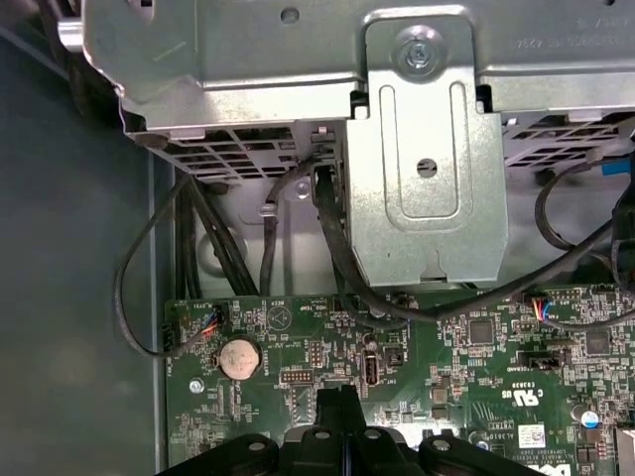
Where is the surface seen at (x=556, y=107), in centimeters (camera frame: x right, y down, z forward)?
(7.6, -4.3, 12.3)

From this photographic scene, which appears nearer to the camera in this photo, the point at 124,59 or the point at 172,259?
the point at 124,59

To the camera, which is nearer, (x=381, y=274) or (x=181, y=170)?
(x=381, y=274)

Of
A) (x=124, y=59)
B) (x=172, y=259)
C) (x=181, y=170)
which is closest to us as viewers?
(x=124, y=59)

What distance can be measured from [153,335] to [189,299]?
0.079ft

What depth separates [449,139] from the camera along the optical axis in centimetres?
12.2

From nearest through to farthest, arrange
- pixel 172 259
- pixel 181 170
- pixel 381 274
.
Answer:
pixel 381 274 < pixel 181 170 < pixel 172 259

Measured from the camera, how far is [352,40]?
124 mm

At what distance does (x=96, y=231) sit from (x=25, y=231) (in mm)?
36

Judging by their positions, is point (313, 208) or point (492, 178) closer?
point (492, 178)

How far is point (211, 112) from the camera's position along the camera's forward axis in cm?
12.6

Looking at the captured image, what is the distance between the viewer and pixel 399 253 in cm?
12.0

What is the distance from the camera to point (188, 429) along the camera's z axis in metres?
0.201

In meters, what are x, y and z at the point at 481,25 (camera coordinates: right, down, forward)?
(0.052, -0.068, 0.123)

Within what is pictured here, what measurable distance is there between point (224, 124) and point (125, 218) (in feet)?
0.257

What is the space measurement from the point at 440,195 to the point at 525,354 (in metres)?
0.124

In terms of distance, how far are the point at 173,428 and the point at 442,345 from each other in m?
0.144

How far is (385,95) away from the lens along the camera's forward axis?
0.123 metres

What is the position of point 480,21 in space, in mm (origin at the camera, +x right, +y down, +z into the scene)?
(52, -70, 123)

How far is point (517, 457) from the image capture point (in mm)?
195

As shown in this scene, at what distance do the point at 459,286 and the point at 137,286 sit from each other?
0.527 feet

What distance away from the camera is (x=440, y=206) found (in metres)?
0.120

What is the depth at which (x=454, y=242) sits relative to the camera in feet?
0.393
